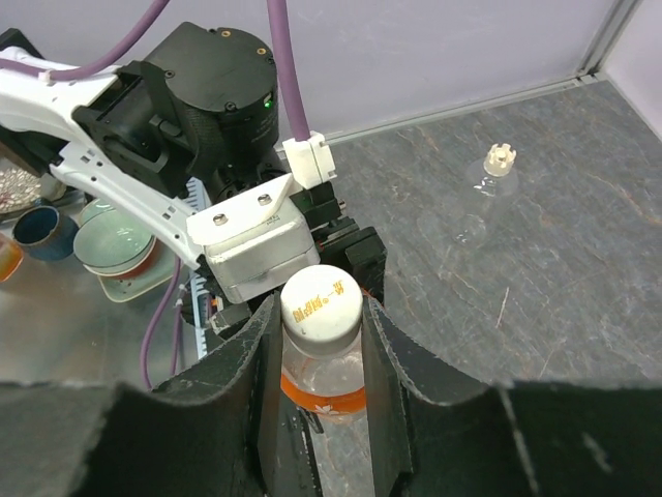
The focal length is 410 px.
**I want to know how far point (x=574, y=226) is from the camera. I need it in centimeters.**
64.1 cm

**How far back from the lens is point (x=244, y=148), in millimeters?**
232 mm

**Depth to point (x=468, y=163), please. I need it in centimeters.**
71.6 cm

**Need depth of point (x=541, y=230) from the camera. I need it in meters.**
0.642 m

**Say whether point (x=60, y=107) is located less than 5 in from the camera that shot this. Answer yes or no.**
No

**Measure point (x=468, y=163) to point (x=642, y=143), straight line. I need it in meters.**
0.310 m

